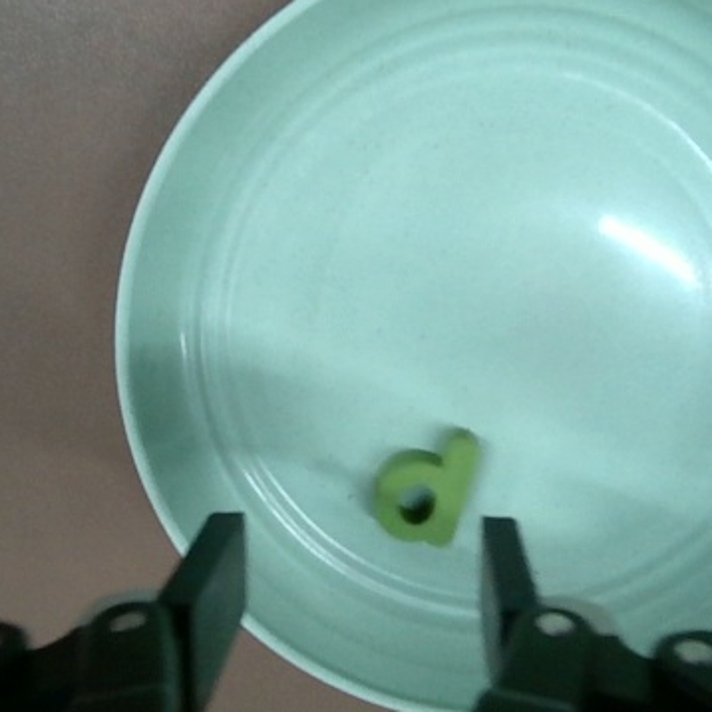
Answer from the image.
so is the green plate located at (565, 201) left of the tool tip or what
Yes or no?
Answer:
no
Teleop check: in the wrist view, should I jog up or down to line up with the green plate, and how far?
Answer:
I'd say 8.1cm up.
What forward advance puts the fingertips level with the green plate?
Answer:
Roughly 4.5cm ahead of the tips.
